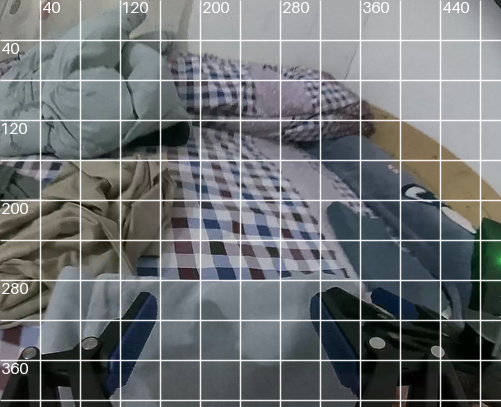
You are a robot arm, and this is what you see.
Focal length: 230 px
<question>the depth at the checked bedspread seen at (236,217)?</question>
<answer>39.7 cm</answer>
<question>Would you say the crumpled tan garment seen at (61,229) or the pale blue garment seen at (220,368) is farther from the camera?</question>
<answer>The crumpled tan garment</answer>
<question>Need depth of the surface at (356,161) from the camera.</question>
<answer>87.9 cm</answer>
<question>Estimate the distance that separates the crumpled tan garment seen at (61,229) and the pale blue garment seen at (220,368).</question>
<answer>19.3 cm</answer>
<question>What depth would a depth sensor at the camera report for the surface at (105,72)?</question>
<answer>33.0 cm</answer>
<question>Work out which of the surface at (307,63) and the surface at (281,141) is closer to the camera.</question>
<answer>The surface at (281,141)</answer>
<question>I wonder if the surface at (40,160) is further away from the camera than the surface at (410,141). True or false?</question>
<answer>False</answer>
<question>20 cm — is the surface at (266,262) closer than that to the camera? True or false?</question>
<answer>False</answer>
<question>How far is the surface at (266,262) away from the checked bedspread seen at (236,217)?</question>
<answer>9.9 cm</answer>
